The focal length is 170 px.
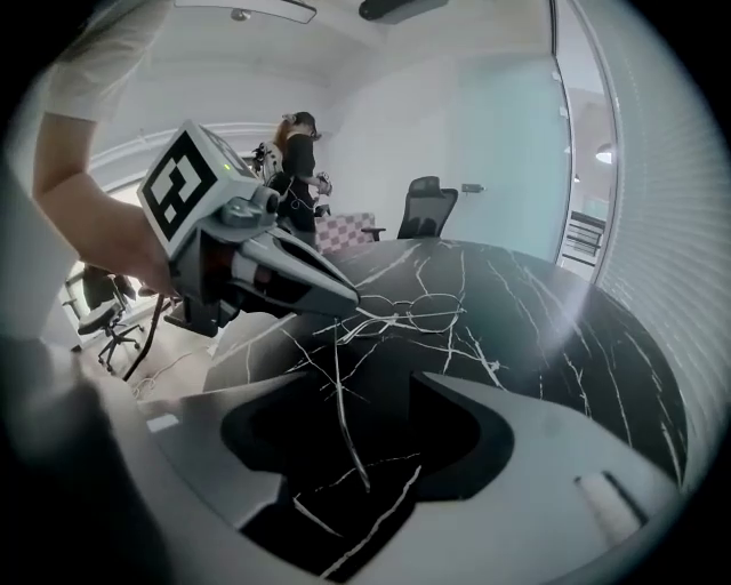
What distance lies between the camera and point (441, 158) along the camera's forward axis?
133.6 centimetres

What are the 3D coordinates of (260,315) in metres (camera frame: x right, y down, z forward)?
(-0.151, 0.038, 0.226)

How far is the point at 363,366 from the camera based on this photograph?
0.150 metres

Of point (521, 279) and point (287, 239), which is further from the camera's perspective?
point (521, 279)

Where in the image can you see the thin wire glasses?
(425, 306)

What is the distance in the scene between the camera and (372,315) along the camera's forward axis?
0.718 ft

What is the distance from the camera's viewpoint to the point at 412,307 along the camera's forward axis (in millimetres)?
231

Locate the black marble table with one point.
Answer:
(571, 353)

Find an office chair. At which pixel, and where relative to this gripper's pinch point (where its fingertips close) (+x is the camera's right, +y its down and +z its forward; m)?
(427, 207), offset (0.541, -0.758, 1.246)

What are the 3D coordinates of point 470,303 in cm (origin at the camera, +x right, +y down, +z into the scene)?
(15.3, 2.1, 23.0)

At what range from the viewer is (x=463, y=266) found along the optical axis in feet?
1.181

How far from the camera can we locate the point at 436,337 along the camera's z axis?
0.577ft

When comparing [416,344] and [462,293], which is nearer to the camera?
[416,344]

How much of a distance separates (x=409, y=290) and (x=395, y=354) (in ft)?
0.448

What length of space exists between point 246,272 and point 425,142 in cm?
205.1

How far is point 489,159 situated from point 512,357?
5.699ft

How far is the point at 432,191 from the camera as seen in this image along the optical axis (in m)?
1.270

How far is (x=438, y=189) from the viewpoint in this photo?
3.995ft

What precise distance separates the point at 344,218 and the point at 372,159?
3.863 feet

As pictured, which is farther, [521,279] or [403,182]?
[403,182]
